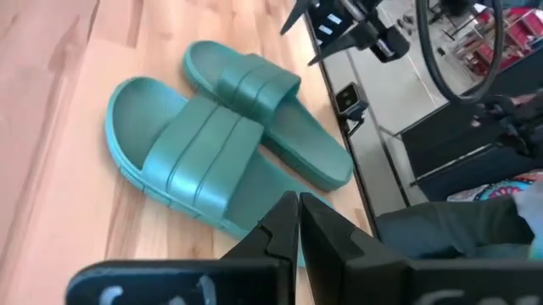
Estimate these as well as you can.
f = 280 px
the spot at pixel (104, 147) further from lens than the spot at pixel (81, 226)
Yes.
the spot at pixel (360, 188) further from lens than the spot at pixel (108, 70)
Yes.
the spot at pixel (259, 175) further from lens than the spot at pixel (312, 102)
No.
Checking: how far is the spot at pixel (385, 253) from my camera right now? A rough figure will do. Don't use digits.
Six centimetres.
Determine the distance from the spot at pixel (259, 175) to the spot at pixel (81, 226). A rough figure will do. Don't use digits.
Sixteen centimetres.
